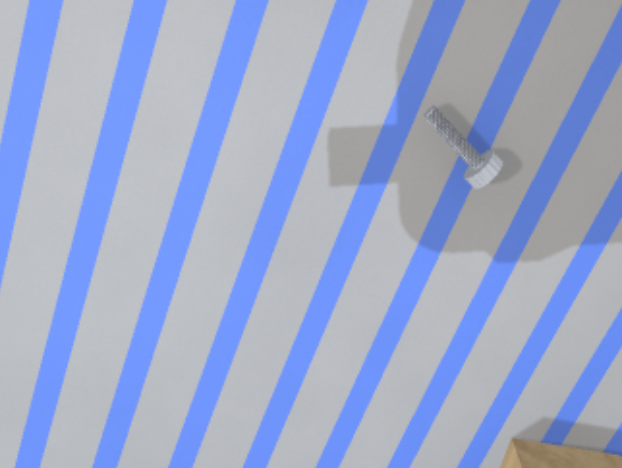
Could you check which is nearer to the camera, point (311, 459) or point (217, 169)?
point (217, 169)
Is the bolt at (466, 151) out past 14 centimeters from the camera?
yes
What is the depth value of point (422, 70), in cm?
roughly 18.7 centimeters
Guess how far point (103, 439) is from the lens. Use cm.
roughly 22.8 centimeters
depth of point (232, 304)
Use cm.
roughly 21.1 centimeters
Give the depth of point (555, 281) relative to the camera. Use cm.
roughly 20.6 centimeters
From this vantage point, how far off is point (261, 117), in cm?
roughly 19.3 centimeters
